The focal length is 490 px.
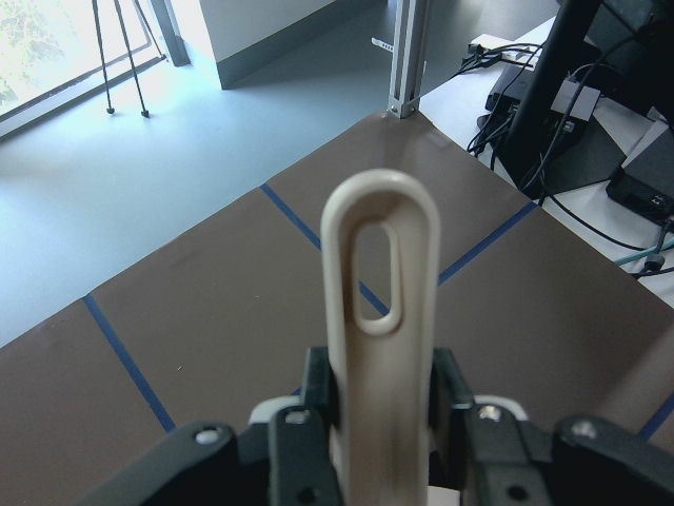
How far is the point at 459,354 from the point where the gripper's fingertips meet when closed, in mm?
361

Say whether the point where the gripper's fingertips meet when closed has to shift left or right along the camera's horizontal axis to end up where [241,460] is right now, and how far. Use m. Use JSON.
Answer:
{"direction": "left", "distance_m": 0.033}

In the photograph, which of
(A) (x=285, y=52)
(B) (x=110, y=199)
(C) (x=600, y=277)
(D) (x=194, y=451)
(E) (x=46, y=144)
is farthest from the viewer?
(A) (x=285, y=52)

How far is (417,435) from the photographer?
0.147 m

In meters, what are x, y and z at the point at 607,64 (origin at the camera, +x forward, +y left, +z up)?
(0.708, -0.378, 0.270)

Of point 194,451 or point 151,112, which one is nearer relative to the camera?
point 194,451

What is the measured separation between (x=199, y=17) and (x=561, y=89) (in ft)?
4.437

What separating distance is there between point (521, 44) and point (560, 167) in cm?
24.9

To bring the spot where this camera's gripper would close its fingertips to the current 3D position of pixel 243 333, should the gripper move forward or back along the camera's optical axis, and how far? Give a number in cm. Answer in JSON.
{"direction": "forward", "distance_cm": 35.6}

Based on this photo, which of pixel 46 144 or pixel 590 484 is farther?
pixel 46 144

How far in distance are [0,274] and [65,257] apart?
0.629 feet

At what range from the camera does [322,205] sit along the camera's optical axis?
59.8cm

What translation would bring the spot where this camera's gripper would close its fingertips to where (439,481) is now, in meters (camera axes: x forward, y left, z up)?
(0.156, -0.049, -0.109)

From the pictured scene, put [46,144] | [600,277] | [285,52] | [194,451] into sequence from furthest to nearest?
[285,52]
[46,144]
[600,277]
[194,451]

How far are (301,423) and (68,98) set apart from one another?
2.089 meters

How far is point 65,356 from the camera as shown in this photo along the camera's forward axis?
50.5 cm

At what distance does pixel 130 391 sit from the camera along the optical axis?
1.595 feet

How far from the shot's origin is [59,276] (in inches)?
57.61

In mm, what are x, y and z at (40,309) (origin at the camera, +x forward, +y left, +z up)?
(1416, 879, -167)

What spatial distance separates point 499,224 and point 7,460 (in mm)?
559

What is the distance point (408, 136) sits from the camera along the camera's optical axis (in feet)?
2.141

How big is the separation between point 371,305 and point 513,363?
15.5 centimetres

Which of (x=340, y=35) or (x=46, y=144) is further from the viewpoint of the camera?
(x=340, y=35)

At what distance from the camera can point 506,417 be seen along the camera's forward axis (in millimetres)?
108

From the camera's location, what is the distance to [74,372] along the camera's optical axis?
0.497 m

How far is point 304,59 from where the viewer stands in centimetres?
194.7

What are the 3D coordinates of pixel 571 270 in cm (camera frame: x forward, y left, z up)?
(54.6, -25.1, -2.1)
